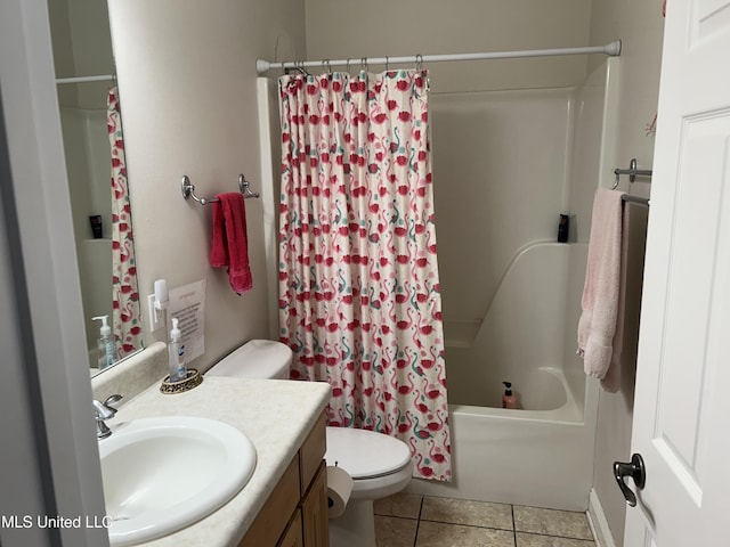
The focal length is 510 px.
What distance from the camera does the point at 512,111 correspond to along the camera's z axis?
109 inches

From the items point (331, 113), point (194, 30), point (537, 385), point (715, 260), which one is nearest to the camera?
point (715, 260)

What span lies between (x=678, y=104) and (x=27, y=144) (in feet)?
2.91

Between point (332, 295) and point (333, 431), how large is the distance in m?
0.55

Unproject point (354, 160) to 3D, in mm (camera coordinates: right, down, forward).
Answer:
(-44, -464, 2070)

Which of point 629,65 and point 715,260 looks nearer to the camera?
point 715,260

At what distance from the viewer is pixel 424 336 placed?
2.12 metres

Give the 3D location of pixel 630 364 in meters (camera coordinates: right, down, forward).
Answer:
(0.91, 0.31, 1.74)

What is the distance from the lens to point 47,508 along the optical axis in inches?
15.2

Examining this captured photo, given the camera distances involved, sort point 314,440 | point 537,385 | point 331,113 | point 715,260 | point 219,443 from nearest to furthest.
point 715,260, point 219,443, point 314,440, point 331,113, point 537,385

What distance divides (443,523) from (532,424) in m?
0.58

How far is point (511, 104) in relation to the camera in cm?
276

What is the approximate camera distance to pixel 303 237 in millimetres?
2156

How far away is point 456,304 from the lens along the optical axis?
304 centimetres

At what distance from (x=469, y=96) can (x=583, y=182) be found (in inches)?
32.1

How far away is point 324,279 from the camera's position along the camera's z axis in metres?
2.18

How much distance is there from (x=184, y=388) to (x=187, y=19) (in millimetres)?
1151

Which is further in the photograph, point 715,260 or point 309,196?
point 309,196

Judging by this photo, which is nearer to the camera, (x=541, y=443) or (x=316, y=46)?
(x=541, y=443)

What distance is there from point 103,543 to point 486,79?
2803 millimetres

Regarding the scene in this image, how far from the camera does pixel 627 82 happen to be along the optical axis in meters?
1.83

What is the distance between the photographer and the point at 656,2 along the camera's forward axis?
1524 millimetres

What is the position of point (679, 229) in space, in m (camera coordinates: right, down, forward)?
(0.50, -0.07, 0.80)
